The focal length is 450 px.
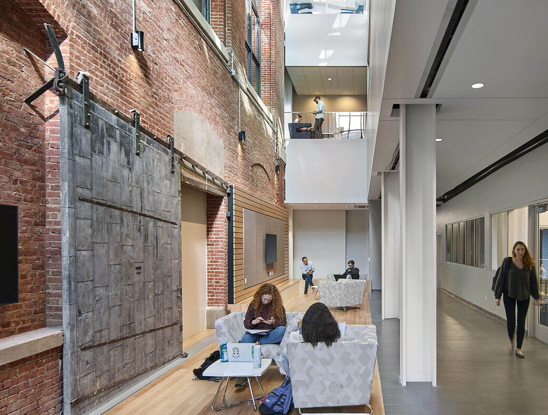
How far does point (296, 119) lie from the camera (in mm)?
17705

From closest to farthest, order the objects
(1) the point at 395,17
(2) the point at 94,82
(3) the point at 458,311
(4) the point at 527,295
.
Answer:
1. (1) the point at 395,17
2. (2) the point at 94,82
3. (4) the point at 527,295
4. (3) the point at 458,311

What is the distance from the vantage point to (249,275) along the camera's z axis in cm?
1085

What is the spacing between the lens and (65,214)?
396 centimetres

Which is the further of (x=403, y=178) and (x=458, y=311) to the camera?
(x=458, y=311)

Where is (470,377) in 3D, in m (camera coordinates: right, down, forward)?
(2.35, 2.04, 5.38)

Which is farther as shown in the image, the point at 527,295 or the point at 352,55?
the point at 352,55

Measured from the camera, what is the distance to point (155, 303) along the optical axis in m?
5.65

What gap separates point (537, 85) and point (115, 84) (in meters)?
4.38

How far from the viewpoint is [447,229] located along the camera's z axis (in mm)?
15745

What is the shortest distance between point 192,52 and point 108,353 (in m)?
4.86

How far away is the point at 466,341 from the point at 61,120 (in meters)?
6.87

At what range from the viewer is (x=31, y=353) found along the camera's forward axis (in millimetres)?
3514

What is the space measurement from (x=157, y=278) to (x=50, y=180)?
2.13 metres

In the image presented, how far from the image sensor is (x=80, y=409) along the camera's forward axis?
4069 mm

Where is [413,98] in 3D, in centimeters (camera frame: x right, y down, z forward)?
(154, -120, 501)

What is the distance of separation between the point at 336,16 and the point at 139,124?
14.7 meters

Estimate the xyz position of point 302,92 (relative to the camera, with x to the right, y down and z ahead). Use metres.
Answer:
(1.36, -5.55, 21.99)

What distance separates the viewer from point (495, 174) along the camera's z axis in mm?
9675

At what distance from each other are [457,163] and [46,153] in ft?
25.3

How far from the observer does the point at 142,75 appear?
5679 millimetres

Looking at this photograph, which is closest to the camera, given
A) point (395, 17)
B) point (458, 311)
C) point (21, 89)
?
point (395, 17)

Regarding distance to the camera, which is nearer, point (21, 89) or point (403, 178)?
point (21, 89)
